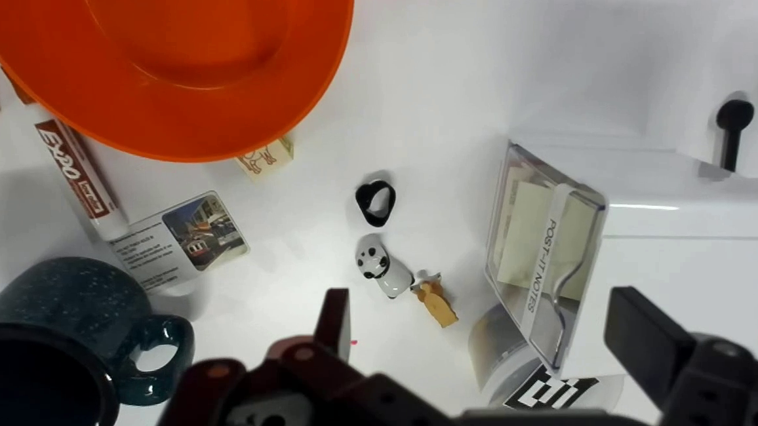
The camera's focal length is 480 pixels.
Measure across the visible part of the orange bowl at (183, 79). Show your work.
True size ≈ 15.2 cm
Edges: (15, 80), (330, 80)
Size in the image = 330 − 15 = 315 px
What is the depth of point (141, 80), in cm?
29.0
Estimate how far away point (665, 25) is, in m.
0.33
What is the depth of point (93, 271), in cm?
32.8
